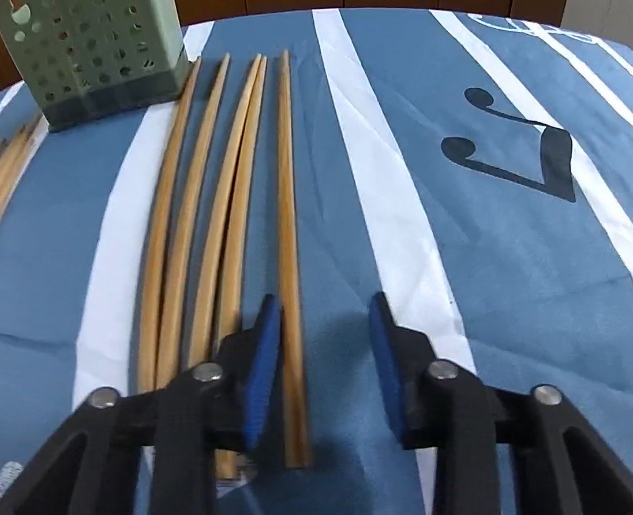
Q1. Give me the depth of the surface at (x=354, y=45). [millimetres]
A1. About 257 mm.

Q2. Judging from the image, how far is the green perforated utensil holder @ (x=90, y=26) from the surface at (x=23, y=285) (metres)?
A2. About 0.166 m.

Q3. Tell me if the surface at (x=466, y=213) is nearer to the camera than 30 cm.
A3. Yes.

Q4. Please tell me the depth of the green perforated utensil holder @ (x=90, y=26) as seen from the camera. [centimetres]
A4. About 15.9 cm.

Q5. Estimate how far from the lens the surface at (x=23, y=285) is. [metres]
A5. About 0.143 m.

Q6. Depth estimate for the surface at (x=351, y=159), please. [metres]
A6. About 0.179 m.

